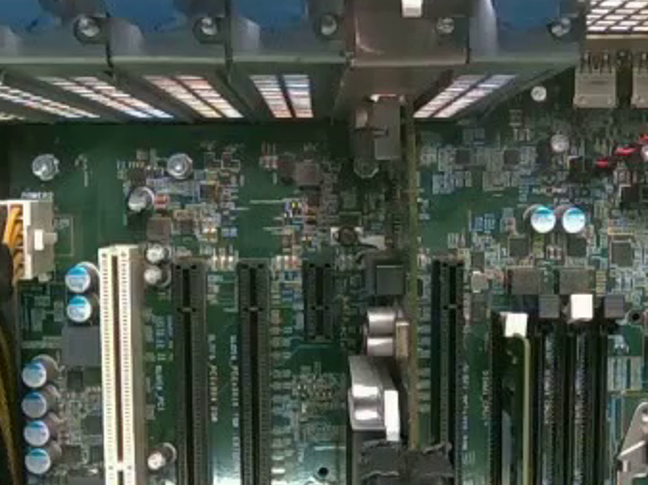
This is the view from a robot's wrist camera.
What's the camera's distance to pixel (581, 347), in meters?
0.239 m
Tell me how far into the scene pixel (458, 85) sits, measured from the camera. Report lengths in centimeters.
15.9 cm
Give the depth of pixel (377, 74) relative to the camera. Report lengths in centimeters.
14.1 cm
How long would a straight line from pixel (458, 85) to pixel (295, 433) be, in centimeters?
13.4 cm
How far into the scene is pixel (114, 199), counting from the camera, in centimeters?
24.1 cm
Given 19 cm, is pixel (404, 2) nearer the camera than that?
yes
